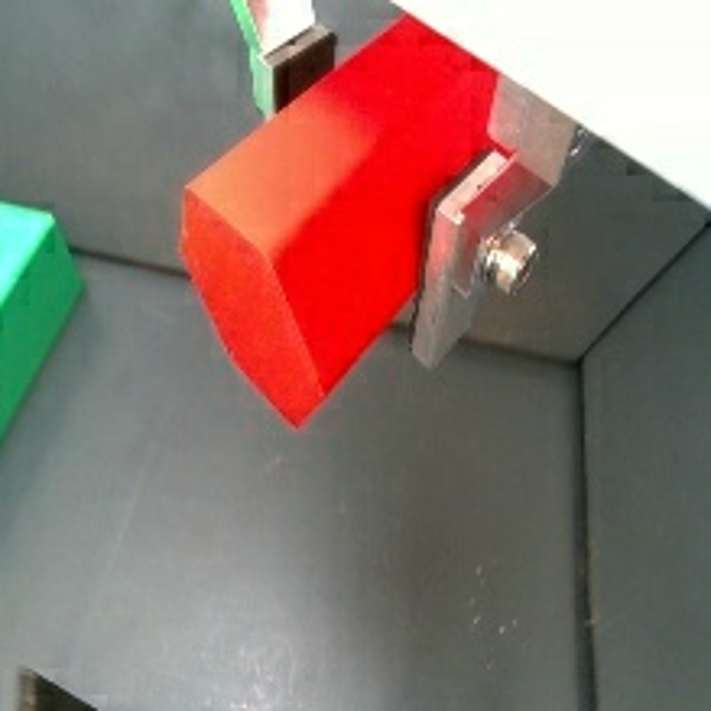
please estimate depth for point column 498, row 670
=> 9.7 inches
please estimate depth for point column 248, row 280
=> 4.4 inches
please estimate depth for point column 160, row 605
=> 10.2 inches
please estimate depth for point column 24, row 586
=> 10.3 inches
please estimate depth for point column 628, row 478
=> 10.5 inches
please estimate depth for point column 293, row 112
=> 4.9 inches
